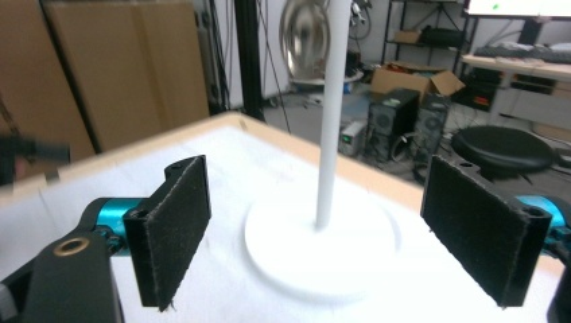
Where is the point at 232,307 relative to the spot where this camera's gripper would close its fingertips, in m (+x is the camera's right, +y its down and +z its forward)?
(-0.064, 0.147, 0.193)

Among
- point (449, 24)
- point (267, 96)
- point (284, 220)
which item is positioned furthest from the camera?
point (449, 24)

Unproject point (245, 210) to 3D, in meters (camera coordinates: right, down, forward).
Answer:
(-0.059, 0.074, 0.439)

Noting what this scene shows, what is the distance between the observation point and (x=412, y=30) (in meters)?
3.06

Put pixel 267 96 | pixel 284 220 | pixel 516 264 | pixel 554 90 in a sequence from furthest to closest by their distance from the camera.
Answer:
pixel 267 96 → pixel 554 90 → pixel 284 220 → pixel 516 264

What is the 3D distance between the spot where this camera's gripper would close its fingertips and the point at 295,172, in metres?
0.41

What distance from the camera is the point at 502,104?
1.70m

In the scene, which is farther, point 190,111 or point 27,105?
point 190,111

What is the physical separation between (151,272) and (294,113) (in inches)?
99.58

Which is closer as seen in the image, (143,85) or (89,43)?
(89,43)

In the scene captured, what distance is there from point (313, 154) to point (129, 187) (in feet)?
1.11

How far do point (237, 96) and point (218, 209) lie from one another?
75.81 inches

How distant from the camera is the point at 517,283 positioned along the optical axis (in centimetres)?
6.6

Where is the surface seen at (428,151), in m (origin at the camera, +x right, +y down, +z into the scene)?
(0.843, -0.056, 1.712)

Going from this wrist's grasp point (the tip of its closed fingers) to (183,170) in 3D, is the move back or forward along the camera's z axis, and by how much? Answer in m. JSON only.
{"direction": "back", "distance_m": 0.028}

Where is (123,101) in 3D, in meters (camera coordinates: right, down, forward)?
(-0.953, -0.350, 1.712)

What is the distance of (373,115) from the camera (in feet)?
5.63

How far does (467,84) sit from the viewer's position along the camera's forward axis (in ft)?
8.48

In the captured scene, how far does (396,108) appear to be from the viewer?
5.343 feet

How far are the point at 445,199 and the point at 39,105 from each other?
198.2 cm

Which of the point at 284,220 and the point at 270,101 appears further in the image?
the point at 270,101

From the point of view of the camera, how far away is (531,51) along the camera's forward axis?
1327 mm

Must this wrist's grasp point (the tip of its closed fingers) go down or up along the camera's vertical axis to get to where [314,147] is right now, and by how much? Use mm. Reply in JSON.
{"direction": "up", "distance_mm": 36}

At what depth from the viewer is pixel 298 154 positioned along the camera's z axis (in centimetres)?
59.7

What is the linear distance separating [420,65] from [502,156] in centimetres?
254.5

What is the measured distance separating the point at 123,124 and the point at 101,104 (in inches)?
6.52

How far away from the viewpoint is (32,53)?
56.71 inches
